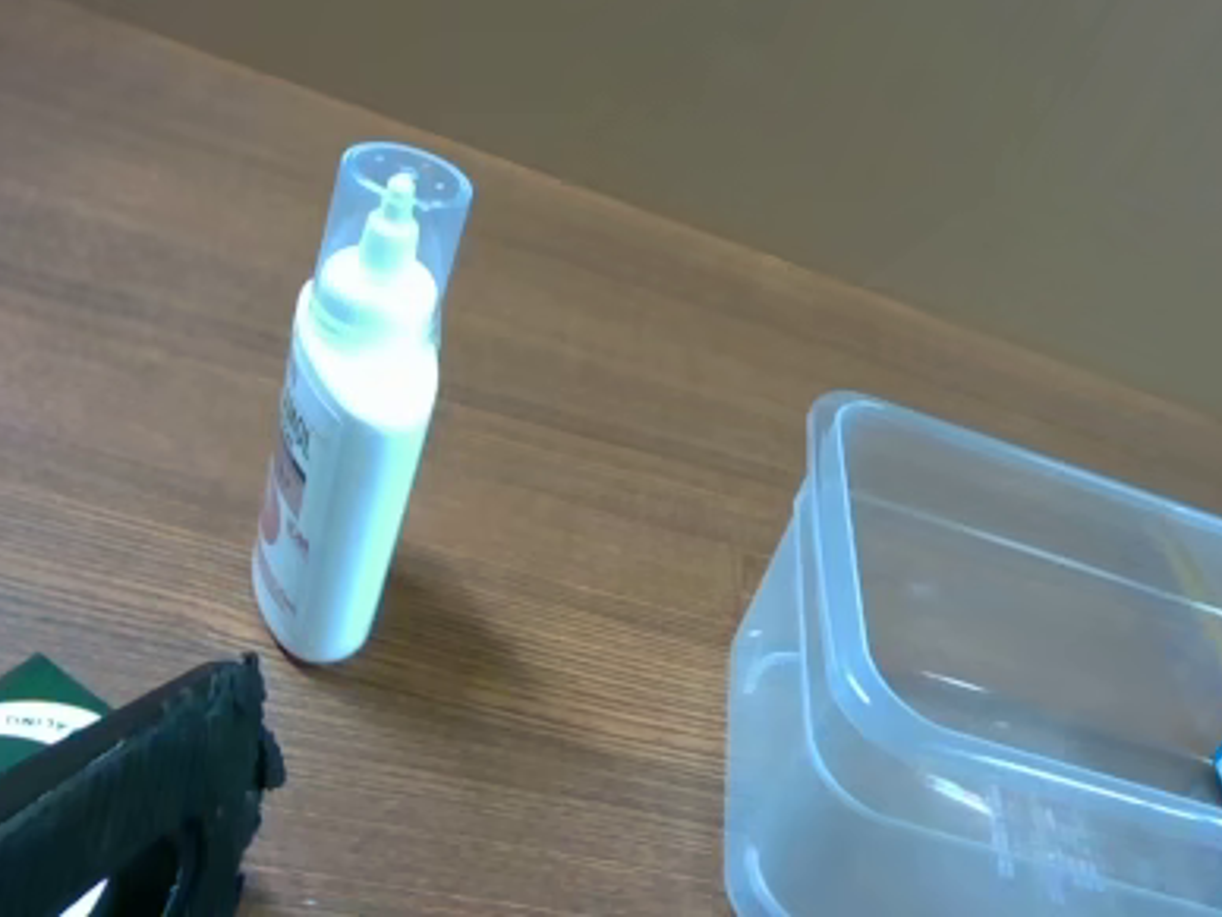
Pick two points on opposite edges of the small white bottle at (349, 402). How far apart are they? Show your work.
True span ≈ 3.4 cm
Endpoints: (285, 391), (430, 417)
Apparent span = √((430 − 285)² + (417 − 391)²) = 147 px
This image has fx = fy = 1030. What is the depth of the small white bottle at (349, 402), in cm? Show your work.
Distance from the camera = focal length × true span ÷ apparent span = 1030 × 3.4 ÷ 147 = 23.8 cm
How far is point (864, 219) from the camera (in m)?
0.62
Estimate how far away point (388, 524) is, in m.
0.26
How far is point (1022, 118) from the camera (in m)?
0.59
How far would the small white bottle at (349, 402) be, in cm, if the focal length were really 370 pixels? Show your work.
Distance from the camera = focal length × true span ÷ apparent span = 370 × 3.4 ÷ 147 = 8.6 cm
